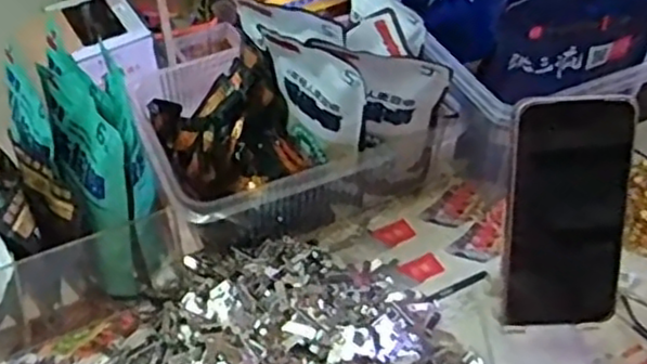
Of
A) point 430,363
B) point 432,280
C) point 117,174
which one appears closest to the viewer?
point 117,174

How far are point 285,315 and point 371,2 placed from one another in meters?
0.28

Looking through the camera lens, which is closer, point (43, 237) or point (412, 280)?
point (43, 237)

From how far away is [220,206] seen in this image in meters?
0.54

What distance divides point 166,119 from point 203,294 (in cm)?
18.4

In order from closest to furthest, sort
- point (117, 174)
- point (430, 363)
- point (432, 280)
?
point (117, 174) → point (430, 363) → point (432, 280)

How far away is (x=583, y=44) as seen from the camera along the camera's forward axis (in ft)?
1.81

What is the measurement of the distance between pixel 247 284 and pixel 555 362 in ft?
0.73

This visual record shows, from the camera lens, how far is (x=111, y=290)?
55.4 cm

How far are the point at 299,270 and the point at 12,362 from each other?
0.744ft

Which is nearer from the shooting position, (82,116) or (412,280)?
(82,116)

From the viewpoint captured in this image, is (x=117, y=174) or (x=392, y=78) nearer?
(x=117, y=174)

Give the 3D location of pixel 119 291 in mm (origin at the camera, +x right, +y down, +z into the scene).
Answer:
(-159, 85, 554)

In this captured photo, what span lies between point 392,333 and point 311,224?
0.386 feet

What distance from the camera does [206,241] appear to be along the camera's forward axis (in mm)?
595

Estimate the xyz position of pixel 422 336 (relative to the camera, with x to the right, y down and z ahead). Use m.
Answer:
(0.071, 0.113, 0.547)

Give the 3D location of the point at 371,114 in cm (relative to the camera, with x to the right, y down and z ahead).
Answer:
(3.7, -5.4, 57.3)

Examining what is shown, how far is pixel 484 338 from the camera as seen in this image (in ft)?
1.78

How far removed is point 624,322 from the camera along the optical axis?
562mm

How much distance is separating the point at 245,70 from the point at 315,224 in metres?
0.15

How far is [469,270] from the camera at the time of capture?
23.31 inches

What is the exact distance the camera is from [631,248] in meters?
0.60

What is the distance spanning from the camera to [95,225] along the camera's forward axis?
49.7cm
